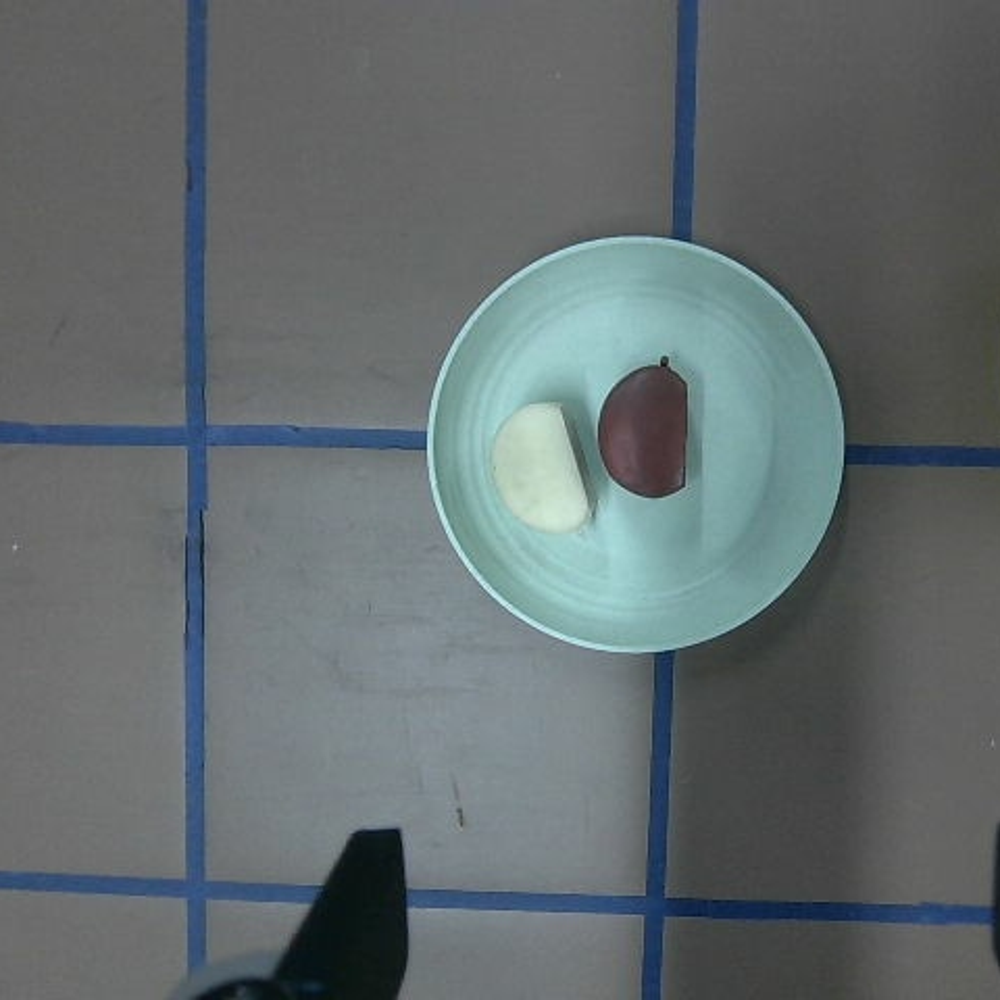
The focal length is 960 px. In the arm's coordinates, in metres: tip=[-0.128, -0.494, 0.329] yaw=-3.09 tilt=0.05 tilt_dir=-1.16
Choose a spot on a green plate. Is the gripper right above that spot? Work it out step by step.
Green plate: pixel (661, 573)
Where the gripper would land: (654, 575)
Offset right in the picture ≈ 0.004 m
Offset up in the picture ≈ 0.000 m
Picture right, in the arm's axes = (cos(yaw), sin(yaw)) = (cos(-3.09), sin(-3.09)) = (-0.999, -0.052)
Picture up, in the arm's axes = (-sin(yaw), cos(yaw)) = (0.052, -0.999)
Move = offset right × picture right + offset up × picture up = 0.004 × (-0.999, -0.052) + 0.000 × (0.052, -0.999) = (-0.004, 0.000) m
Goal = tip + move = (-0.128, -0.494) + (-0.004, 0.000) = (-0.132, -0.494) m
Length of the move = √((-0.004)² + 0.000²) = 0.004 m
Lined up (within 0.02 m)? 0.004 < 0.02, so yes
